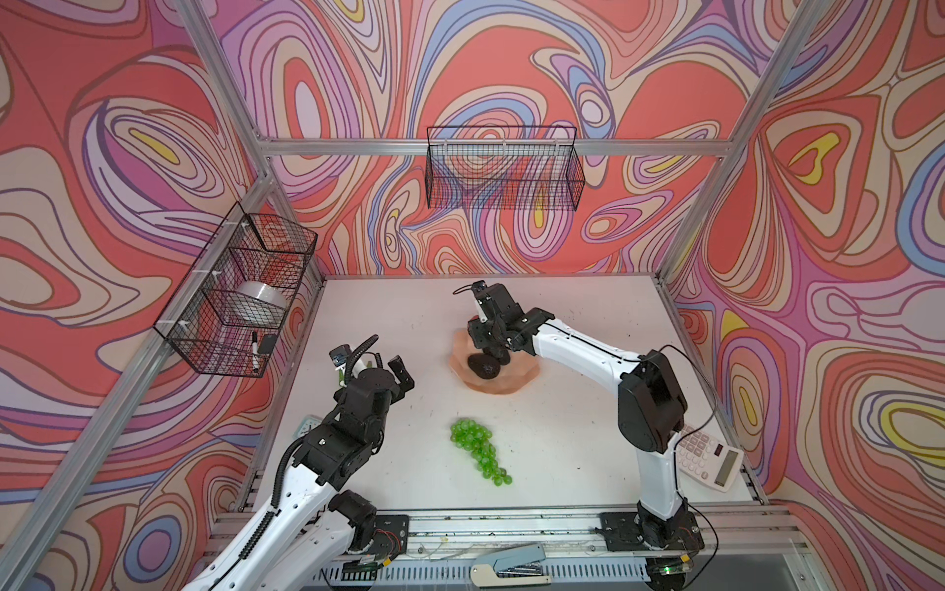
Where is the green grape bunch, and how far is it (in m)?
(468, 435), 0.835 m
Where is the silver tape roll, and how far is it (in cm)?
(251, 302), 70.8 cm
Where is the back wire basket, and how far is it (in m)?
(525, 168), 1.000 m
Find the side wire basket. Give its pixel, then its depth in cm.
(230, 310), 72.8 cm
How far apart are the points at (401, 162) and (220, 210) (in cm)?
44.4
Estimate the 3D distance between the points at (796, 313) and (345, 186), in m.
1.136
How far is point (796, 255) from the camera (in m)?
0.751
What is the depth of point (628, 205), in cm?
107.7
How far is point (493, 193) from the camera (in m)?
1.053
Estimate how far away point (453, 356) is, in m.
0.982
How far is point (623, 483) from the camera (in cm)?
82.0
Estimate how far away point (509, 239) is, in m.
1.179
